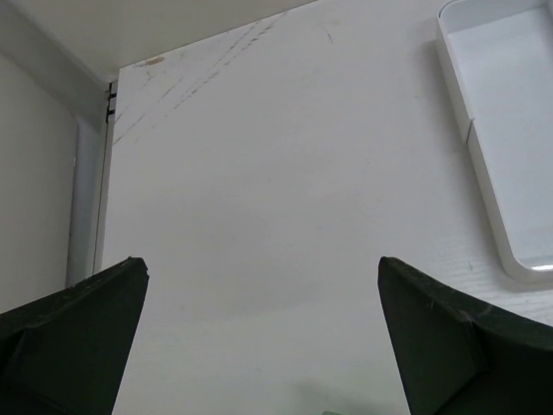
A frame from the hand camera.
Roughly how far is the surface at x=294, y=389 from the surface at x=88, y=113 in the actual scene, in centimetres? Digits only. Answer: 54.1
Determine whether the surface at x=294, y=389 is located at a distance greater than 80 cm from the camera. (Y/N) Answer: N
So how far away from us is the surface at x=194, y=215 in this picture, in centimetres? Digits only. Answer: 41.9
Estimate the distance between the camera and the surface at x=375, y=205. (in centimetres) Digits only. Answer: 36.2
Which is closer: the surface at x=69, y=231, the surface at x=302, y=329? Answer: surface at x=302, y=329
How far into the scene is the surface at x=88, y=113, counting from the camera, in centimetres? Digits only. Answer: 63.3
distance the surface at x=194, y=215 and the surface at x=302, y=329
(in centimetres) Digits only. Answer: 16.9
Between the surface at x=100, y=188 and the surface at x=69, y=231, how far is it, in centimetres? Digits only. Answer: 10.5
